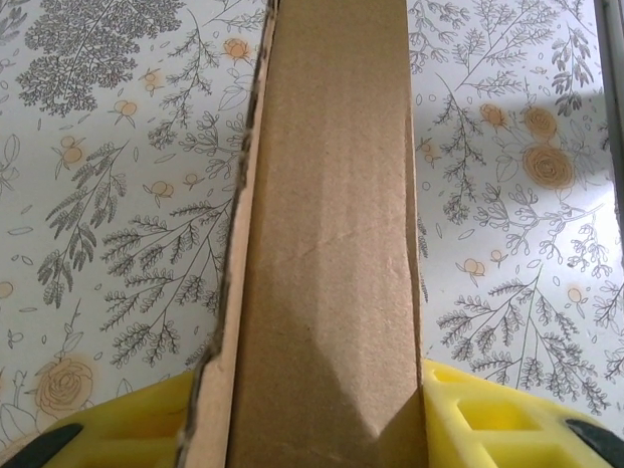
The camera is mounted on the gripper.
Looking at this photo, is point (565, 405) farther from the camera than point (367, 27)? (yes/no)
yes
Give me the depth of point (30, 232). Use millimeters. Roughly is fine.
226 mm
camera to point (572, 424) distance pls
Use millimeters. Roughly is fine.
61 mm
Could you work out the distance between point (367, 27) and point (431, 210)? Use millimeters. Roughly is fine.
174 mm
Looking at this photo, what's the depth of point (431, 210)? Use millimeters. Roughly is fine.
260 mm
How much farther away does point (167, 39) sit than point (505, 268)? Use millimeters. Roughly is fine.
45 mm
